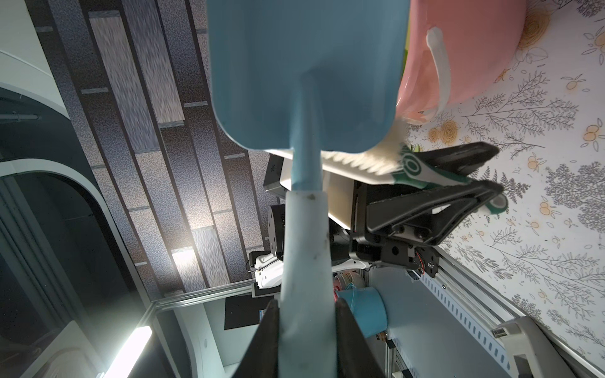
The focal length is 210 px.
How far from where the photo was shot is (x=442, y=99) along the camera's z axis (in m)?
0.280

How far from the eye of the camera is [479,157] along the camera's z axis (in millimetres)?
131

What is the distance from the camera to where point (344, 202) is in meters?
0.190

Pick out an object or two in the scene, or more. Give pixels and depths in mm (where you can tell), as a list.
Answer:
- pink bucket (458, 49): 250 mm
- light-blue hand trowel (304, 65)

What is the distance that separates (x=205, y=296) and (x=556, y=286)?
0.992 meters

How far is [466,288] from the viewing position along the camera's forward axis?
0.439 metres

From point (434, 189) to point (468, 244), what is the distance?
0.378 meters

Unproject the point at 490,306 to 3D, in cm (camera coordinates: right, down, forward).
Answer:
(34.2, 20.1, 39.0)

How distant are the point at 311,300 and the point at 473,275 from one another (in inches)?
19.46

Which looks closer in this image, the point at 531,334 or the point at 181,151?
the point at 531,334

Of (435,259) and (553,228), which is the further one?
(435,259)

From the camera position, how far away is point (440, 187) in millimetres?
136

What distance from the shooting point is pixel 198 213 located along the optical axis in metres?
0.782

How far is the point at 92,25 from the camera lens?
0.583 meters

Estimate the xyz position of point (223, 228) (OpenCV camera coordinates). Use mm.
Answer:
(-318, 138, 819)

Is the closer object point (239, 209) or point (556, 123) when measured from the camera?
point (556, 123)

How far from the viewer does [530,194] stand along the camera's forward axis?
11.76 inches

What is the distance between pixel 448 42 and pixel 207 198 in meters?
0.766
